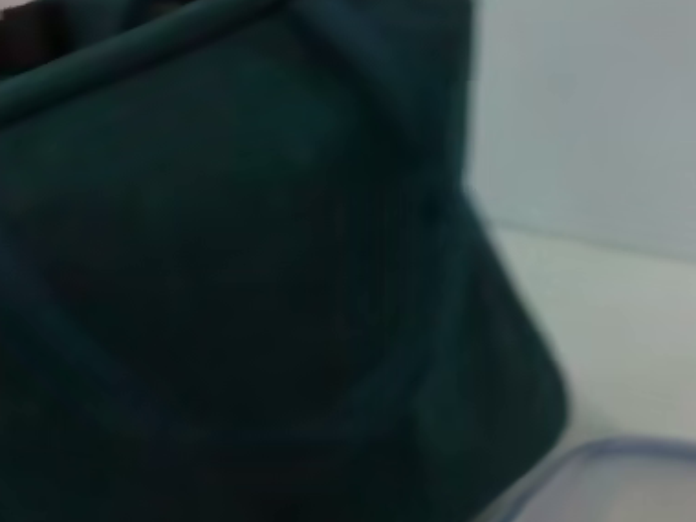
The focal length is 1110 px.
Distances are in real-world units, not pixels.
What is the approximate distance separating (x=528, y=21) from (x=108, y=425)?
1.188 feet

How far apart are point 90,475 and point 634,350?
0.908 ft

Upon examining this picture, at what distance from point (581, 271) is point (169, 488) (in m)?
0.326

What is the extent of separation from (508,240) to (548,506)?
10.57 inches

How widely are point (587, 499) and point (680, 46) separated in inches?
8.90

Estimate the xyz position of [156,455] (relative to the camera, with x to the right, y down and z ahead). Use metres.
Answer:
(-0.055, 0.055, 0.317)

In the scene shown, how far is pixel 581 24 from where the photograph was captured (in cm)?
55.5

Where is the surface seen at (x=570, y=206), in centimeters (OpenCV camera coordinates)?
(12.3, -3.0, 61.1)

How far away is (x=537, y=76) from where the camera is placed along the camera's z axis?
23.40 inches

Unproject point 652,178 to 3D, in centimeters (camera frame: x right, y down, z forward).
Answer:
(15.3, -4.1, 55.6)

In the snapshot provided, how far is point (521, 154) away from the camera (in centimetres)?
62.8

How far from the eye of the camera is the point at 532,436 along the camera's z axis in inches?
16.36

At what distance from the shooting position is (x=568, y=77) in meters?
0.576

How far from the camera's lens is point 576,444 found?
0.439 metres

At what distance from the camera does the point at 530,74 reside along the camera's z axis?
0.598 metres

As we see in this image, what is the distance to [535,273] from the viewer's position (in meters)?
0.599

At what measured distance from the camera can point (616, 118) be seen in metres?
0.560
